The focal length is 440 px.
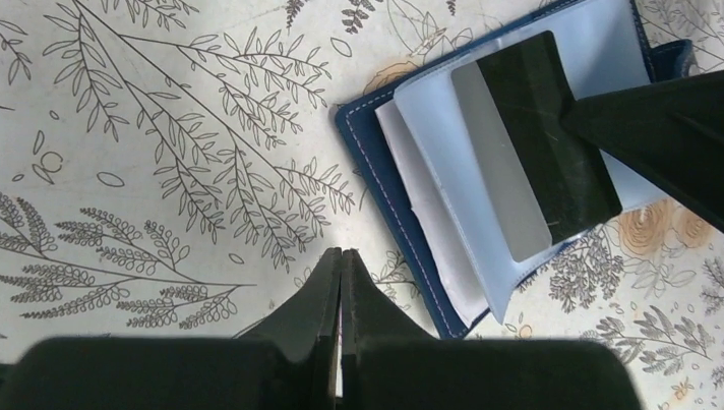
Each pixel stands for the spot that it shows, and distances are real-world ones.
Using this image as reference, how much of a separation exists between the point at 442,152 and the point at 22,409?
0.15 m

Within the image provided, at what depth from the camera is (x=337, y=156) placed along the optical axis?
16.1 centimetres

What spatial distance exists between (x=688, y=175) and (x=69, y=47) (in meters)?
0.21

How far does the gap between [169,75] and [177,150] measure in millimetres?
24

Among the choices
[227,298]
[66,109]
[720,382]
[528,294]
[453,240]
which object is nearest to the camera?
[66,109]

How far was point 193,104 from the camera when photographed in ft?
0.46

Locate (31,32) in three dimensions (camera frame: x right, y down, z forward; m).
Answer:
(-0.095, -0.050, 0.122)

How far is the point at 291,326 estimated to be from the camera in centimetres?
8.2

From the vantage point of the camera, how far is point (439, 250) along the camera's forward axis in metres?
0.17

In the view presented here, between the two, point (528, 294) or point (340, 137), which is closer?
point (340, 137)

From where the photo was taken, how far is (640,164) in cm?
17.0

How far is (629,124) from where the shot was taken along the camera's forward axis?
172 millimetres

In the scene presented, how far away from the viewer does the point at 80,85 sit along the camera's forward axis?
128mm

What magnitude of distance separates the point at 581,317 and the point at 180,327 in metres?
0.18

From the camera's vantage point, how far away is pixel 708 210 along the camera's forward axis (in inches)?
6.06

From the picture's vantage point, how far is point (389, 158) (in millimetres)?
165

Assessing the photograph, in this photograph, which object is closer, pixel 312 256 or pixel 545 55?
pixel 312 256

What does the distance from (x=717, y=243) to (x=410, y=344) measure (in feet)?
0.97

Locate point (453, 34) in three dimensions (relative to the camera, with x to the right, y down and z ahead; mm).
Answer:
(36, -68, 174)

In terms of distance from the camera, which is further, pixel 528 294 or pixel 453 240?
pixel 528 294

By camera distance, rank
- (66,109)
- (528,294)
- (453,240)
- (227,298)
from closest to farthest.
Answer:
1. (66,109)
2. (227,298)
3. (453,240)
4. (528,294)

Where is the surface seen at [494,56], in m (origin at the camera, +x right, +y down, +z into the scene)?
(0.053, -0.060, 0.177)

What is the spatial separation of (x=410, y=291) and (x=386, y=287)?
0.036 ft
